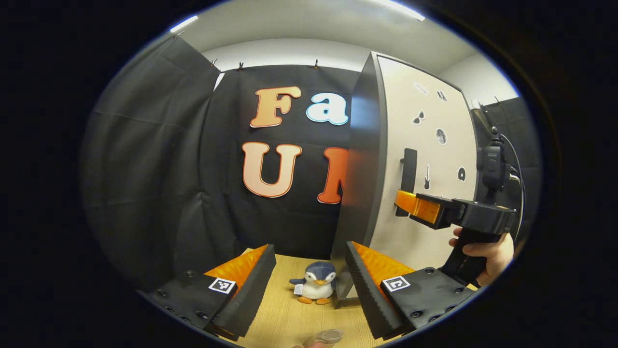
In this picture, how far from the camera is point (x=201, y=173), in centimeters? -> 73.6 centimeters
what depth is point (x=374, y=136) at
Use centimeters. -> 31.8 centimeters
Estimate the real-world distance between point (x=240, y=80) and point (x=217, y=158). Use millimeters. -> 642 millimeters
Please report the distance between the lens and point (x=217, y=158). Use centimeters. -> 77.8 centimeters
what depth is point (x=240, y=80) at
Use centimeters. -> 80.3 centimeters
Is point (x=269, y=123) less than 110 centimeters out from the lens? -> yes
